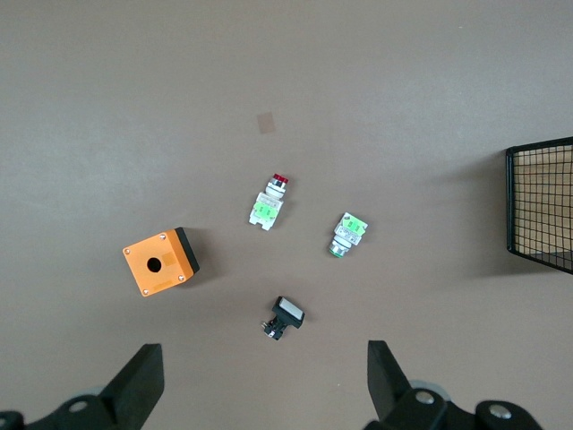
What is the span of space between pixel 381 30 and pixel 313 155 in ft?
0.662

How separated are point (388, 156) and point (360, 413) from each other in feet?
1.370

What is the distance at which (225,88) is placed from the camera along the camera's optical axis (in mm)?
520

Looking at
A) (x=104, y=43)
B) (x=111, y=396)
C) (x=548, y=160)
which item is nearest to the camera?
(x=111, y=396)

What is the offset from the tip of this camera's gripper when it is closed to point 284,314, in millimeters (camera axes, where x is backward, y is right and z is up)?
(-358, 3, -82)

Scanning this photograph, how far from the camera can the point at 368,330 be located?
0.549 m

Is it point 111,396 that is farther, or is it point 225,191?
point 225,191

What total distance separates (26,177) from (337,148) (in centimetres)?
50.1

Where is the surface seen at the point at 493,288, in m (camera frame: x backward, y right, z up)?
(-0.528, 0.314, -0.106)

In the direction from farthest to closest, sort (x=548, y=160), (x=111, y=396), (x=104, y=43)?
(x=104, y=43) → (x=548, y=160) → (x=111, y=396)

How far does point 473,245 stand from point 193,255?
43.2 centimetres

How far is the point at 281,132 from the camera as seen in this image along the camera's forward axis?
52.2 cm

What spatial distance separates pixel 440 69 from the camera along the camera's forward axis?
1.631 feet

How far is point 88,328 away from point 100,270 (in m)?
0.104

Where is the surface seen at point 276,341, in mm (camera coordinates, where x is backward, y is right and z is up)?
(-562, -21, -199)

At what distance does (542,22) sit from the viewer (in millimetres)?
482

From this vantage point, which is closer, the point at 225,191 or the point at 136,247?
the point at 136,247

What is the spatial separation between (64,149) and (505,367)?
30.68 inches

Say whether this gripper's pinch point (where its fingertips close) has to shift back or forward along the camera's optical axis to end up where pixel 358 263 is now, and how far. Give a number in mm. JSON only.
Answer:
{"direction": "forward", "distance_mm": 374}

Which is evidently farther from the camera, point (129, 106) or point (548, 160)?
point (129, 106)

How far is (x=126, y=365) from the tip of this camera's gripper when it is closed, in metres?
0.062

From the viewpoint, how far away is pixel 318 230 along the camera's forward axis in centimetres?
53.6

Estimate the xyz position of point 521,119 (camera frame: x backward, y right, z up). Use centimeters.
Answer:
(-49.8, 33.6, 14.4)

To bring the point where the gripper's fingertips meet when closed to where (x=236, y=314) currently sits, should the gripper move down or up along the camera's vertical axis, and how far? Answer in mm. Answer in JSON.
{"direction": "down", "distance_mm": 93}

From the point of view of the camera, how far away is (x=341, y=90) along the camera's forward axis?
50.9 centimetres

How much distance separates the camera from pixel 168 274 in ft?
1.615

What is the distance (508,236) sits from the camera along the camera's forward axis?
512 millimetres
